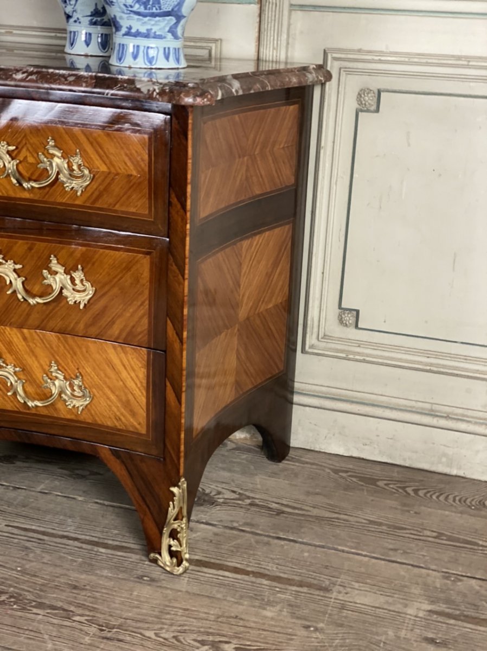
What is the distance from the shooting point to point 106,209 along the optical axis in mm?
1306

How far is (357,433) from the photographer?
1885 millimetres

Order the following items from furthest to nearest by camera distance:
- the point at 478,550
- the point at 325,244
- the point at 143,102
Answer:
1. the point at 325,244
2. the point at 478,550
3. the point at 143,102

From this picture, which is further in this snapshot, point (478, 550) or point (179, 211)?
point (478, 550)

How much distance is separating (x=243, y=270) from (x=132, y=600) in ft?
2.00

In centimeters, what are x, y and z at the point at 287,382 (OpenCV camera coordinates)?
(10, 13, 181)

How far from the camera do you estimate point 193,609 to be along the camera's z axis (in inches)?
52.4

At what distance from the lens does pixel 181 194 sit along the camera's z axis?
4.12 feet

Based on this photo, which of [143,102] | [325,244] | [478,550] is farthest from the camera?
[325,244]

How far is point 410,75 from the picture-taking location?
1.66m

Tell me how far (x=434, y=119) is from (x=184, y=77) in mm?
626

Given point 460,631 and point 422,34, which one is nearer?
point 460,631

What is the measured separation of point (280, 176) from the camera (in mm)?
1593

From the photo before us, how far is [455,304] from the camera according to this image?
1.76 metres

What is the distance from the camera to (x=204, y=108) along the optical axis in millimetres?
1260

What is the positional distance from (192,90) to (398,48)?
645mm

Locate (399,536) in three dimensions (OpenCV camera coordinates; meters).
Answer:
(0.30, 0.41, 1.57)

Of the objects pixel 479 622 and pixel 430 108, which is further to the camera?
pixel 430 108

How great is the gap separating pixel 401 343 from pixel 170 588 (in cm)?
76

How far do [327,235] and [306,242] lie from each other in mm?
53

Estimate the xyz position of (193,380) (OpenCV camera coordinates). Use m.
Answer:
(-0.08, 0.09, 1.38)

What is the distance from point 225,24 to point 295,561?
1.11 meters

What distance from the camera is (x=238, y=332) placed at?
1556mm
